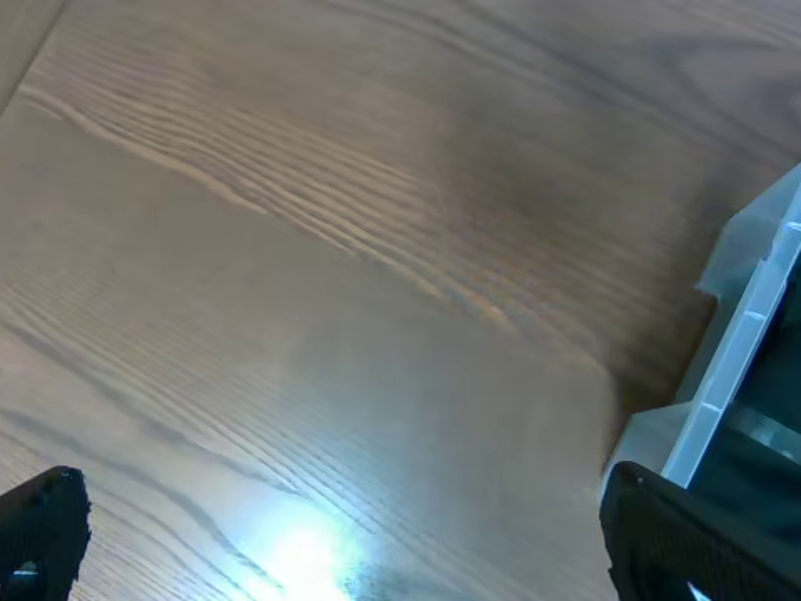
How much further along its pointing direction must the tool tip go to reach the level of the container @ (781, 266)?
around 176 mm

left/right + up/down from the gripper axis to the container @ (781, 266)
right 223 mm / down 29 mm

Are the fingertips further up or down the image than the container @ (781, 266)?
down

